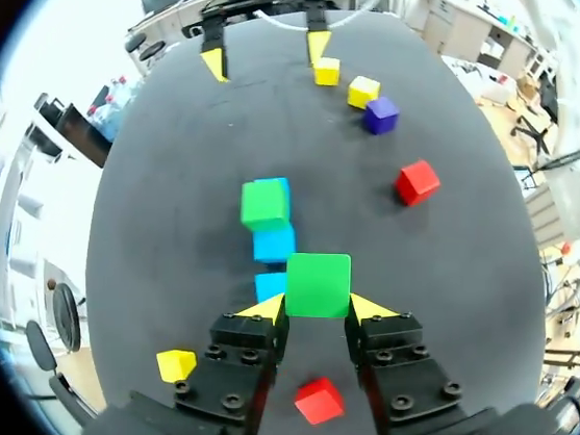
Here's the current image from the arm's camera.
> how far away is the point at (x=273, y=316) from the camera in this shot
Roughly is fine. Tell me briefly.
Around 9 cm.
> how far away is the point at (x=375, y=251) from the camera in this shot
Roughly is fine. Tell me briefly.
Around 19 cm.
> how far away is the point at (x=354, y=44) from the camera in this shot
Roughly is fine. Tell me briefly.
Around 32 cm.
> how far away is the point at (x=314, y=205) from the camera in this shot
Roughly is fine. Tell me briefly.
Around 21 cm.
> how far away is the point at (x=400, y=342) from the camera in this shot
Roughly is fine. Tell me briefly.
Around 6 cm.
